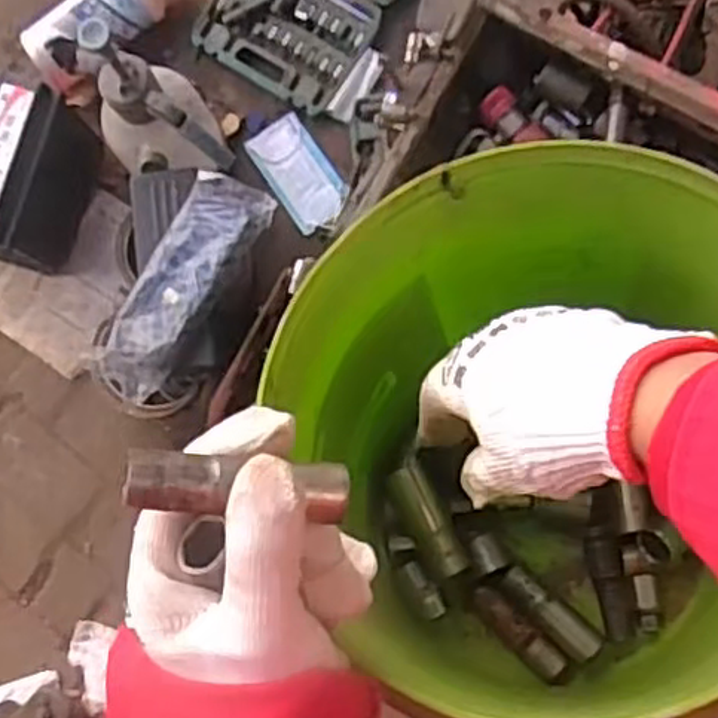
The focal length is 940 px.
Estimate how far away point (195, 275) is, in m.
1.17
